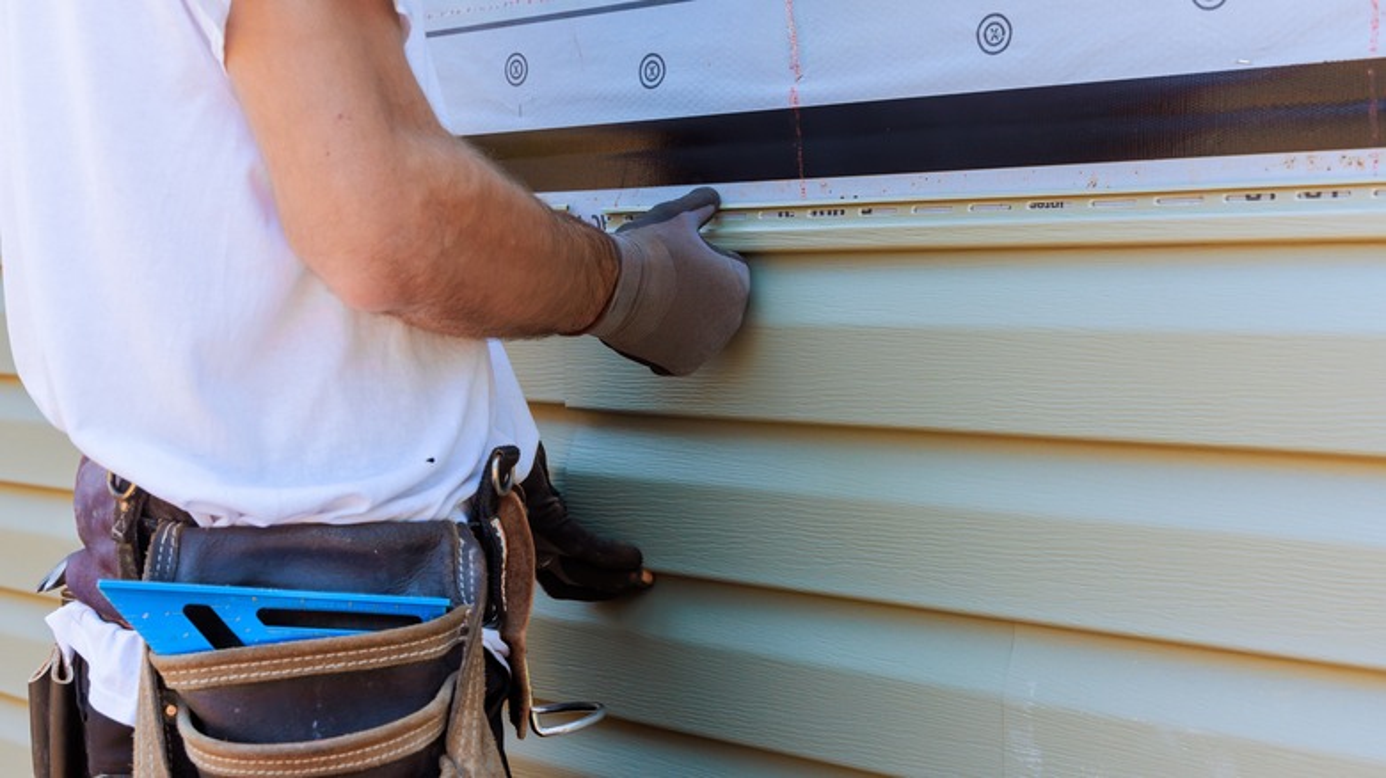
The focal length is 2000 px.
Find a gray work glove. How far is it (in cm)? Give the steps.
Position in the image: (674, 288)
Edges: (660, 373), (693, 190)
Size in the image = sqrt((693 - 660)**2 + (373 - 190)**2) = 186 px
True size ~ 12.0 cm
Depth = focal length * true size / size in the image = 2000 * 12.0 / 186 = 129.0 cm
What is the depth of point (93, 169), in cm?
108.6
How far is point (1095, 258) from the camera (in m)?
1.244
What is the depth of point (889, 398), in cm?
132.1
